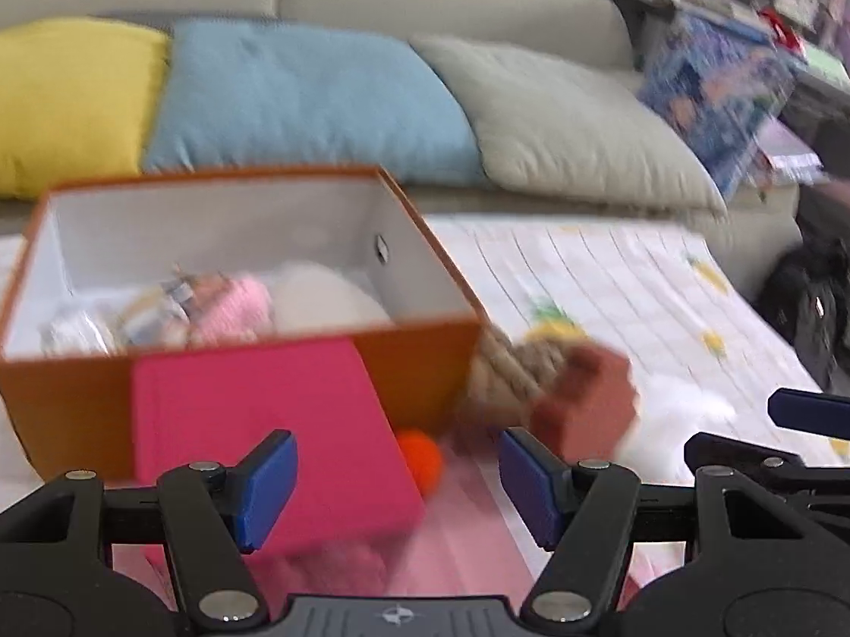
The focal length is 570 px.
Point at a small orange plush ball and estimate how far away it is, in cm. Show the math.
Pixel: (422, 451)
Opposite edges: (411, 430), (436, 487)
Size in pixels = sqrt((436 - 411)**2 + (487 - 430)**2) = 62 px
True size ~ 4.1 cm
Depth = focal length * true size / size in pixels = 570 * 4.1 / 62 = 37.7 cm
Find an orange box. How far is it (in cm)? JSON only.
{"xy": [101, 243], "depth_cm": 43.9}
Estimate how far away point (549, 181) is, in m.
0.71
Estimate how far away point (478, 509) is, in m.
0.37
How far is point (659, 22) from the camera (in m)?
1.38
